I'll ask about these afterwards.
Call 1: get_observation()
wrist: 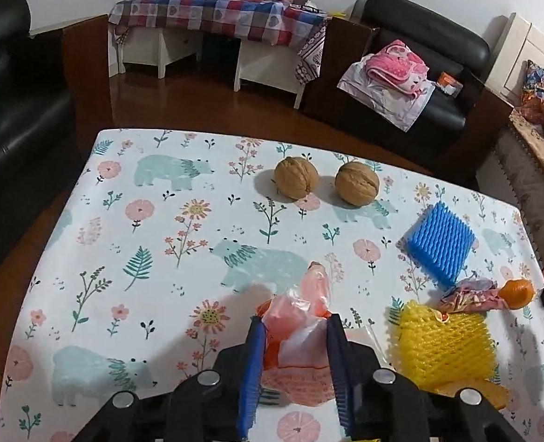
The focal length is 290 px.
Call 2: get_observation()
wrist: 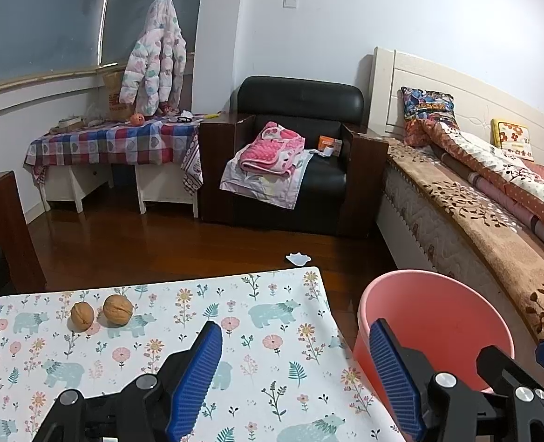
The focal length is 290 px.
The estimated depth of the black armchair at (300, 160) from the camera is 1408 millimetres.
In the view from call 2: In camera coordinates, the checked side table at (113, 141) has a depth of 1380 millimetres.
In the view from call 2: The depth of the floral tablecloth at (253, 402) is 241 millimetres.
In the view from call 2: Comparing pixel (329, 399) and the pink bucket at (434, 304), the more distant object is the pink bucket at (434, 304).
